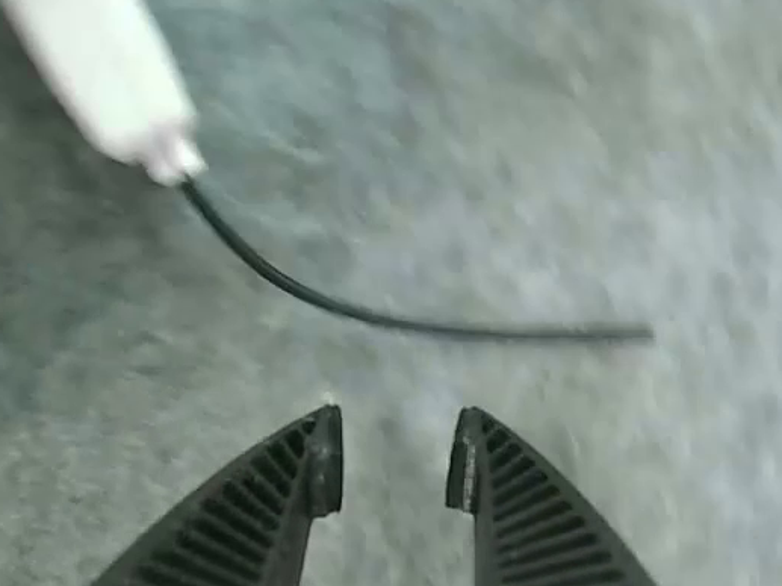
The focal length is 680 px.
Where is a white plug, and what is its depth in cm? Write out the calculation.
Pixel: (82, 18)
Endpoints: (52, 87), (155, 27)
Apparent size = √((155 − 52)² + (87 − 27)²) = 119 px
Real size ≈ 2.2 cm
Distance = focal length × real size ÷ apparent size = 680 × 2.2 ÷ 119 = 12.6 cm
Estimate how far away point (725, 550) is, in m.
0.199
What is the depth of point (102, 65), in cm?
12.7
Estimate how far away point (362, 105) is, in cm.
16.4
